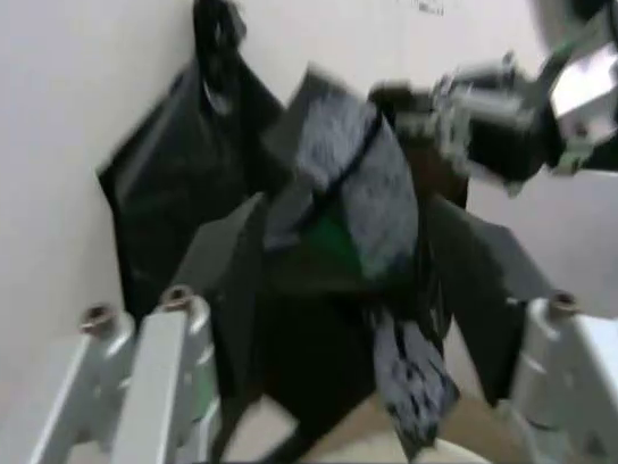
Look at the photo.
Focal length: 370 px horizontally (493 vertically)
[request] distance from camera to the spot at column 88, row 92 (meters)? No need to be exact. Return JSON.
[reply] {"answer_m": 0.40}
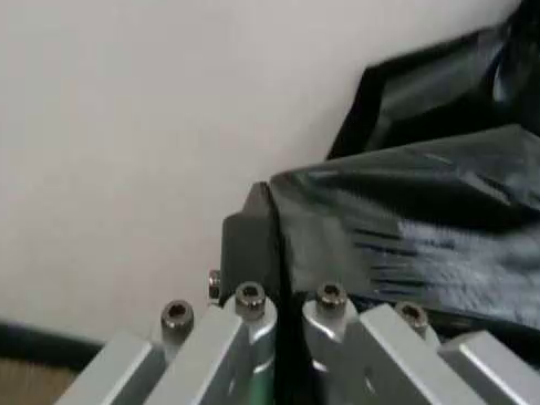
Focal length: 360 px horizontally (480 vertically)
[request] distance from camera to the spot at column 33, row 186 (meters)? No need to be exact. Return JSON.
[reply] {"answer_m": 0.36}
